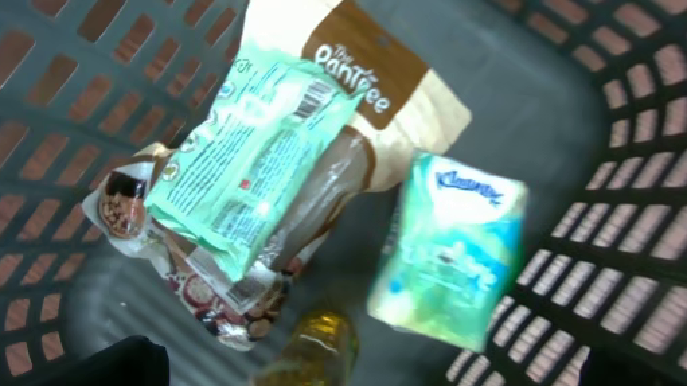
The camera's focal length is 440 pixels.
Input: what's the side-to-side gap from the fingers to the blue-and-white tissue pack at x=455, y=253
(in cm) Reply in plain English.
Output: Probably 3.6 centimeters right.
Input: how much to nudge the hand left or right for the brown pouch at x=401, y=100
(in cm) Reply in plain English.
Output: Roughly 2.0 centimeters right.
Input: How far to the left or right of where the gripper is pointing is the green packet at x=253, y=155? (in cm) Reply in plain English.
Output: Approximately 6.2 centimeters left.
Input: What's the forward offset of the blue-and-white tissue pack at x=455, y=253 from the fingertips along the tool axis? (in cm) Reply in plain English.
Output: About 8.0 centimeters.
Input: fingertips to the brown pouch at x=401, y=100, forward component along the approach axis only? (in cm) Reply in plain English.
Output: Still 19.4 centimeters.
Input: If the hand keeps moving straight where it points, how far until the fingertips are level with the green packet at x=253, y=155? (in cm) Reply in plain English.
Output: About 15.5 centimeters.
